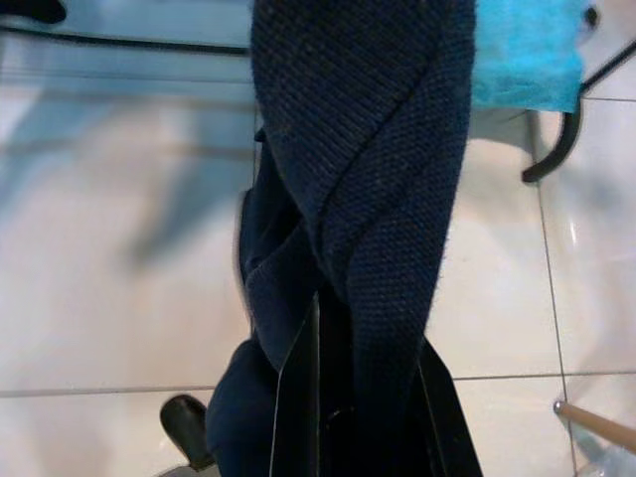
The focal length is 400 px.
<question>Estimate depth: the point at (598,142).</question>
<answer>Approx. 881 mm</answer>
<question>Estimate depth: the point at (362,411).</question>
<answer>Approx. 66 mm</answer>
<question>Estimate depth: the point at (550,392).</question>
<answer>Approx. 778 mm</answer>
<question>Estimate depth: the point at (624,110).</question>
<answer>Approx. 898 mm</answer>
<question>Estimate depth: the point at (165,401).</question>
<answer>Approx. 644 mm</answer>
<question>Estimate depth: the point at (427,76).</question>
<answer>Approx. 61 mm</answer>
